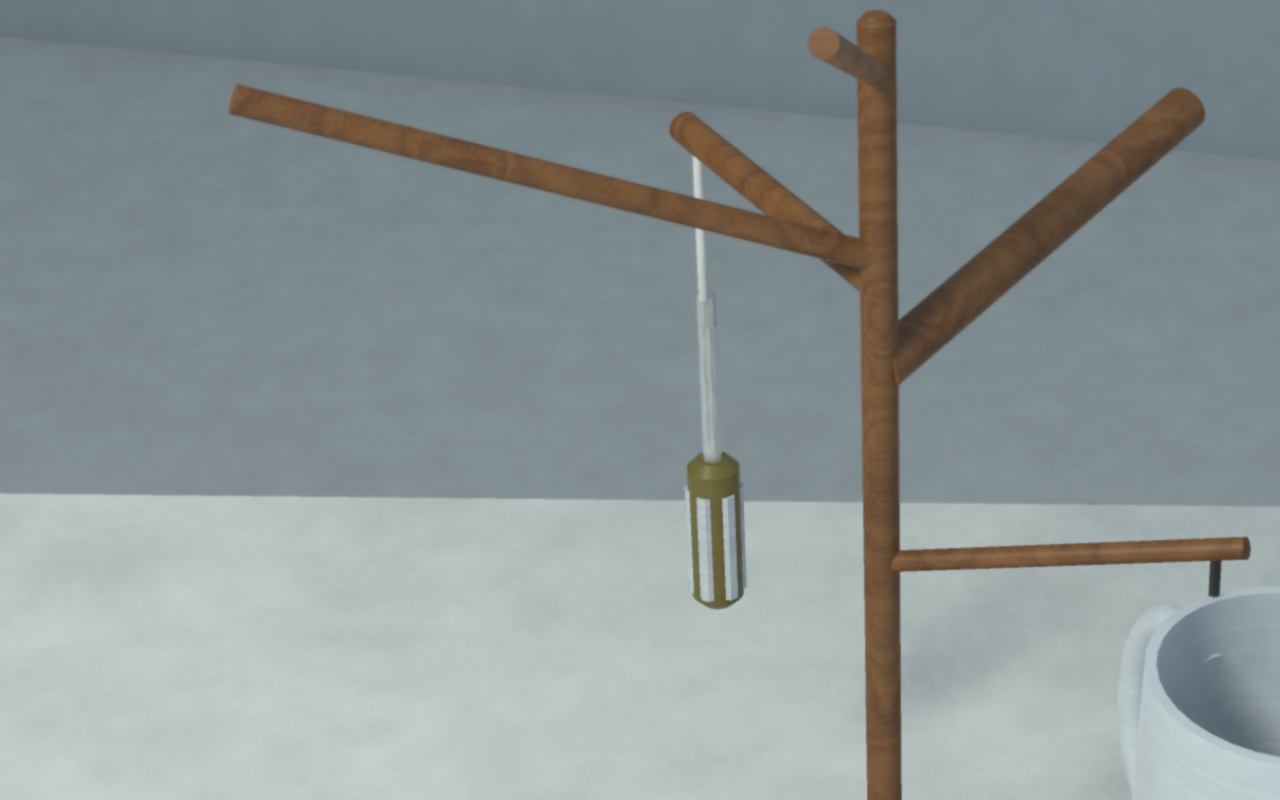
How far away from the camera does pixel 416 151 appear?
728 millimetres

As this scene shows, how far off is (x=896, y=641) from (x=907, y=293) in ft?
7.827

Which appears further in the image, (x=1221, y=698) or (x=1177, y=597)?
(x=1177, y=597)

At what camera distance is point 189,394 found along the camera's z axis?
3056 mm

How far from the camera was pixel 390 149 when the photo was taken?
727mm

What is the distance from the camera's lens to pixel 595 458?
2.890m

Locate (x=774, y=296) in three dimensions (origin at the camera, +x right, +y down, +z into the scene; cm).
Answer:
(14.8, -11.4, 319.8)

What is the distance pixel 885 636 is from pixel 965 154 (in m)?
2.748

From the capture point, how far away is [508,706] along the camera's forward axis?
3.441 feet

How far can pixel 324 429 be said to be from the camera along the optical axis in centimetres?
297.2

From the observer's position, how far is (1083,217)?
0.823 metres

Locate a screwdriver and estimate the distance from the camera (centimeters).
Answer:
[714,489], 89.5 centimeters

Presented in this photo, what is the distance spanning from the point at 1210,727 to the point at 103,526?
54.0 cm

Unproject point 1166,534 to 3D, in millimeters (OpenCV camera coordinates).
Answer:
(205, 52, 1133)

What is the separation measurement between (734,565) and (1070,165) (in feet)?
8.645

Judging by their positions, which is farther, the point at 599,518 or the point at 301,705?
the point at 599,518

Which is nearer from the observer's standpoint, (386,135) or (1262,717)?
(386,135)

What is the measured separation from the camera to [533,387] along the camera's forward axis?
9.950ft
